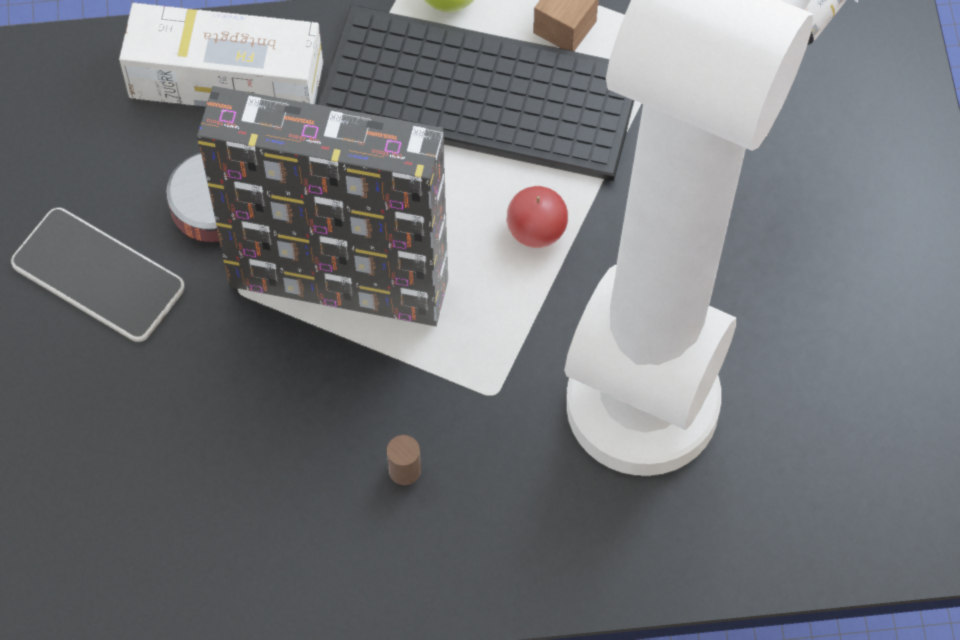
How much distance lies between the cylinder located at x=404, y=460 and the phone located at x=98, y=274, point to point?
1.2ft.
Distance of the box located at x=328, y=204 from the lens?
6.8ft.
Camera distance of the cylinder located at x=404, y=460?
7.0ft.
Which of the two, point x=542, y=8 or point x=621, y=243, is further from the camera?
Point x=542, y=8.
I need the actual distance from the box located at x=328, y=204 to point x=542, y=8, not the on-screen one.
1.3ft.
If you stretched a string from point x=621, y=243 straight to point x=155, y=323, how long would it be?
1.7ft.
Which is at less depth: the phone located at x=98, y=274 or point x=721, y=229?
Point x=721, y=229.
